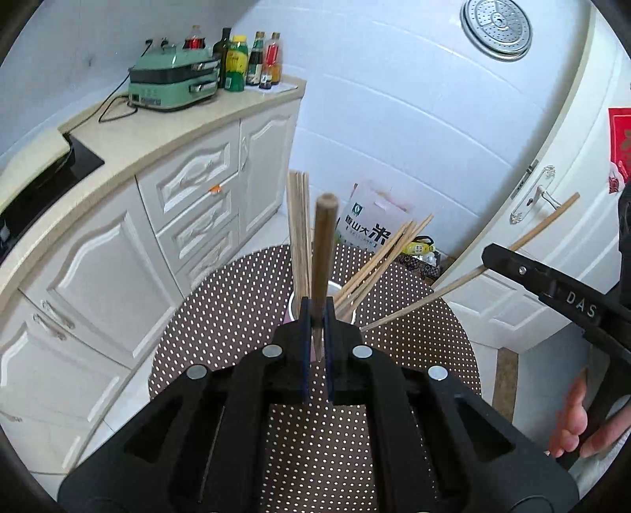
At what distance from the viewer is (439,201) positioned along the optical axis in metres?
0.973

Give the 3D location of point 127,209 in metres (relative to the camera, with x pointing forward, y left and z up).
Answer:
(0.446, 0.451, 0.082)

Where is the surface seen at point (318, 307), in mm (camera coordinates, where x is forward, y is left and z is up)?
(109, -1, -29)

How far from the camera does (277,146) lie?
1014 millimetres

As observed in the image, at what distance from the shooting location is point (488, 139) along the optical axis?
27.65 inches

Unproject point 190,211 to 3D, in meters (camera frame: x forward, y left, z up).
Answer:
(0.694, 0.399, 0.102)

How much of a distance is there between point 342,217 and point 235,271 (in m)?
0.755

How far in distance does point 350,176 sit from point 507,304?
988mm

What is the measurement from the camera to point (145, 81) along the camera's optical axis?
486 mm

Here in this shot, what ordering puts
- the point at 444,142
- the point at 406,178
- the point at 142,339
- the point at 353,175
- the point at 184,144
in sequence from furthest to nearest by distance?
1. the point at 353,175
2. the point at 406,178
3. the point at 444,142
4. the point at 142,339
5. the point at 184,144

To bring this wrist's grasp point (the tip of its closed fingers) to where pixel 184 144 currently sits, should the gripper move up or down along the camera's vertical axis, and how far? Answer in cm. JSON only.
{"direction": "up", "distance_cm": 29.3}

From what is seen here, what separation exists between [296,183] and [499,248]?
190 millimetres

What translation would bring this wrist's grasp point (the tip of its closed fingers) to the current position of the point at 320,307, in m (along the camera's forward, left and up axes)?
(-0.021, -0.002, 0.006)

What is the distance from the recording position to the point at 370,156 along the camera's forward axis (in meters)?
0.997

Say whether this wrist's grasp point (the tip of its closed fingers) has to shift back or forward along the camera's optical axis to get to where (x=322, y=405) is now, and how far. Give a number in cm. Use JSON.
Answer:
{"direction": "forward", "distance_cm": 15.2}

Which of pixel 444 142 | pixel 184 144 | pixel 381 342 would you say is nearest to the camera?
pixel 381 342

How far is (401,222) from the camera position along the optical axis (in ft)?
3.144

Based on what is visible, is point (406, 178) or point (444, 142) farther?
point (406, 178)

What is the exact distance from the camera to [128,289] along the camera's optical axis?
544 millimetres

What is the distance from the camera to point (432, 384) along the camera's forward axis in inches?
2.22

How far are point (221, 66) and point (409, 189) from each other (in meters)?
0.939

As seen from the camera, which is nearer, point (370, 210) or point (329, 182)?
point (370, 210)

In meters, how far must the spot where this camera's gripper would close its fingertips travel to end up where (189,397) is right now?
0.088

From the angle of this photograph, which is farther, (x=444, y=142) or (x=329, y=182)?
(x=329, y=182)

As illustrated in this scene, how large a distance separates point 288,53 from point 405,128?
60.0cm

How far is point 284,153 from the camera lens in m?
1.113

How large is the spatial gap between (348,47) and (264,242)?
3.434 feet
